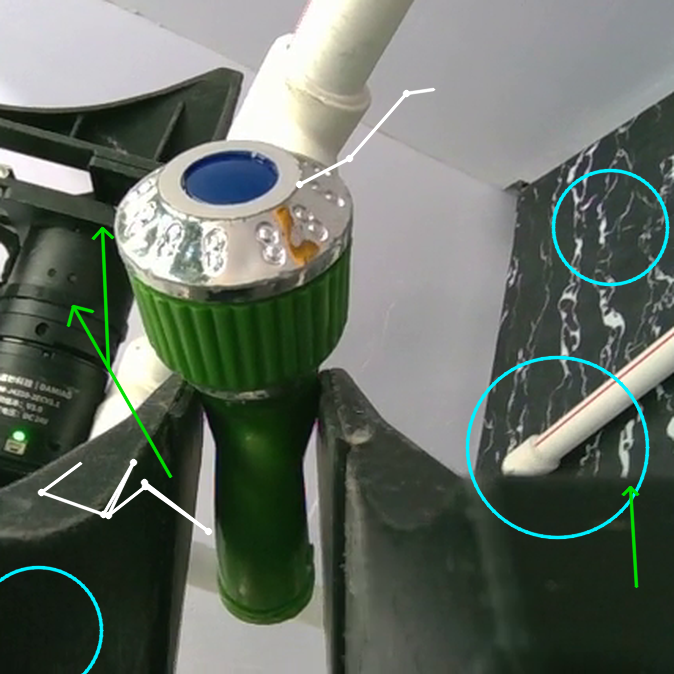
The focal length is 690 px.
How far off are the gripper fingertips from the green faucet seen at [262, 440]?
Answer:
Looks like 2.6 cm.
